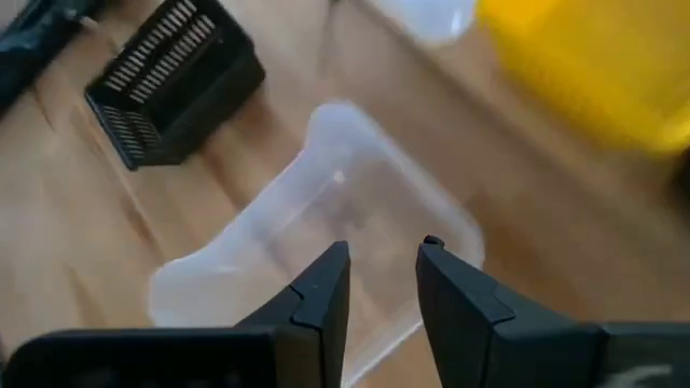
[request] If the black basket at (183,75) slid sideways at a constant speed, which way, left or right, would get it out of the photo sooner?
[reply] left
[request] If this photo were flipped left to right, which half would the black basket at (183,75) appear in, right or left?
[reply] right
